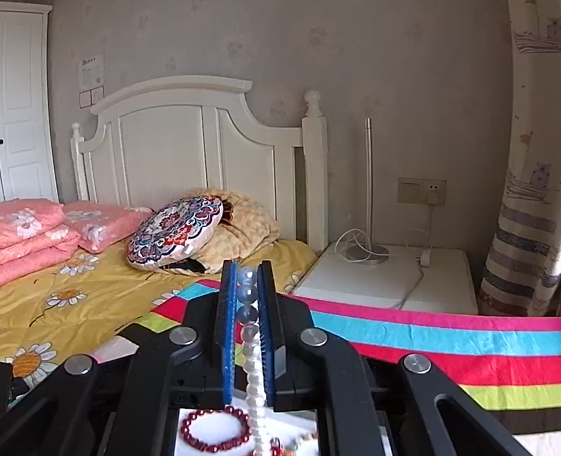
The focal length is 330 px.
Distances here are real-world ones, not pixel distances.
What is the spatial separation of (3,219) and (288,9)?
4.596 feet

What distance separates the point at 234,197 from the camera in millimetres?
1308

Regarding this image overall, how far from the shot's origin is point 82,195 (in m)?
1.830

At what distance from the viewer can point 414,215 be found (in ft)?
3.708

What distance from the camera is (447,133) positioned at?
1.001m

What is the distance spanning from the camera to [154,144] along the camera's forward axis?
4.813ft

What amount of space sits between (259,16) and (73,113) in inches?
55.33

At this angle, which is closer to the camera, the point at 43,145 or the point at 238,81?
the point at 238,81

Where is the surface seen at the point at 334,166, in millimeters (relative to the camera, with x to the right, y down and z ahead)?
(199, -222, 1193)

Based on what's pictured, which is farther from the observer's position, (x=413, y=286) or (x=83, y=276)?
(x=83, y=276)

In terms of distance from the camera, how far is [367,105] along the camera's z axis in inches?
42.52

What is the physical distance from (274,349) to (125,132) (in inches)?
68.12

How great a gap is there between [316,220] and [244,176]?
0.338m

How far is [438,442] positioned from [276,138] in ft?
4.027

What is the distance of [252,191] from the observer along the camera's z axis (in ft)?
4.356

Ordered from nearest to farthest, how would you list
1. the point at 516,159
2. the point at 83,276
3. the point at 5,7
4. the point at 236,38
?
the point at 516,159
the point at 83,276
the point at 236,38
the point at 5,7

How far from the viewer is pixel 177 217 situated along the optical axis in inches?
45.39

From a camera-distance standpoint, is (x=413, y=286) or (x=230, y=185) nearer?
(x=413, y=286)

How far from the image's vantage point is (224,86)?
122.3cm

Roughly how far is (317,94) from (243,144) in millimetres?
360

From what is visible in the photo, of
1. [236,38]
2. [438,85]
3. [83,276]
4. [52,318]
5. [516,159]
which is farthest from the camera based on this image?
[236,38]

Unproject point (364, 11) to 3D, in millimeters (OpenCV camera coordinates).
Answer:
(322, -749, 972)

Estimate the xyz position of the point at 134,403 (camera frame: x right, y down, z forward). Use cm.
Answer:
(-2.9, 3.8, 5.9)
